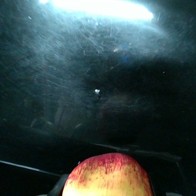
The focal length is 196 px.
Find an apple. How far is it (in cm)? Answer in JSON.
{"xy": [106, 187], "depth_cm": 12.1}
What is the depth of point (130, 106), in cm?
20.1
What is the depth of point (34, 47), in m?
0.181
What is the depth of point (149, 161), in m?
0.222
